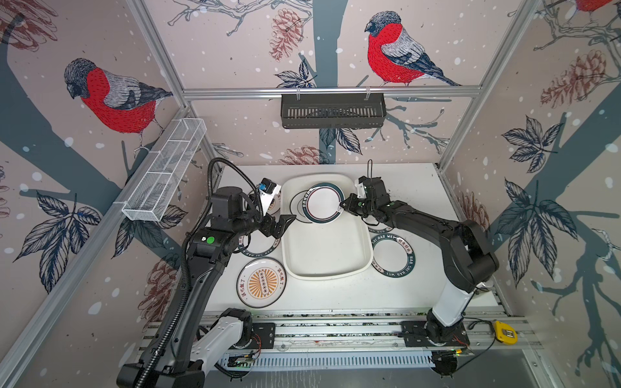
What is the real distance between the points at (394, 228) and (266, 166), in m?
0.800
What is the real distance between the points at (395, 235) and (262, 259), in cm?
54.0
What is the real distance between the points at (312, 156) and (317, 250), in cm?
51.6
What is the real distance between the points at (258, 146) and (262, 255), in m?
0.554
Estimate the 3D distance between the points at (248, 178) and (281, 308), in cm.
49.1
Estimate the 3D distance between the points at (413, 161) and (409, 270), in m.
0.613
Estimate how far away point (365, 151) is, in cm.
122.5
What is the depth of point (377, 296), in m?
0.830
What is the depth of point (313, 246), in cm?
93.8
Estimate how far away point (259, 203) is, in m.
0.573
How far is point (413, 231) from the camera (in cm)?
61.8
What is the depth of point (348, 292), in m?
0.836
